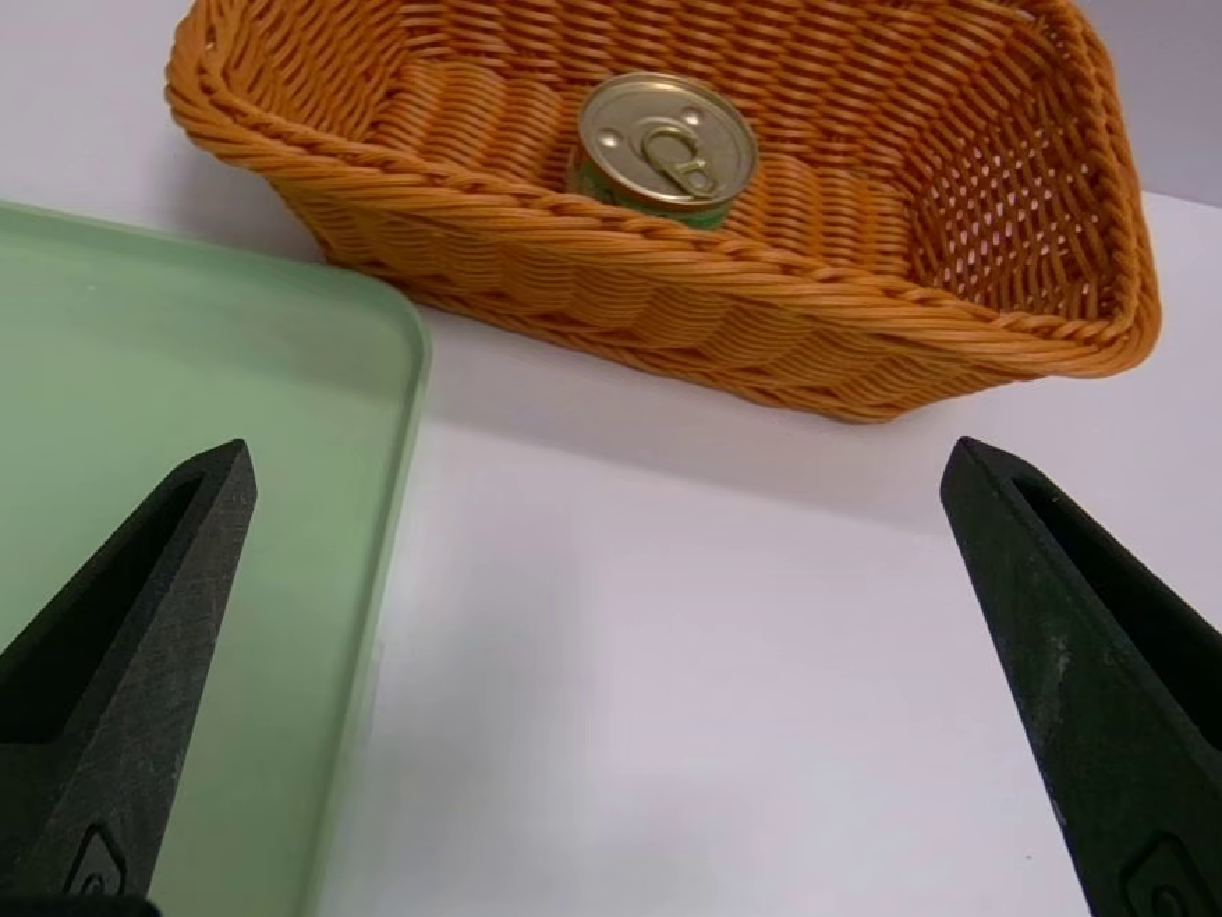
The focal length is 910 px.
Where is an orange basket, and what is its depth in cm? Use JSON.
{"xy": [921, 213], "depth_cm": 37.3}
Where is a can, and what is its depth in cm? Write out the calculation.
Pixel: (668, 144)
Edge pixels: (577, 121), (754, 170)
Size in the image = √((754 − 577)² + (170 − 121)²) = 184 px
True size ≈ 6.6 cm
Distance from the camera = focal length × true size / size in the image = 910 × 6.6 / 184 = 32.6 cm
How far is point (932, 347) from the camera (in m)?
0.25
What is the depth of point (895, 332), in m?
0.25
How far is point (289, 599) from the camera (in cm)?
26.9
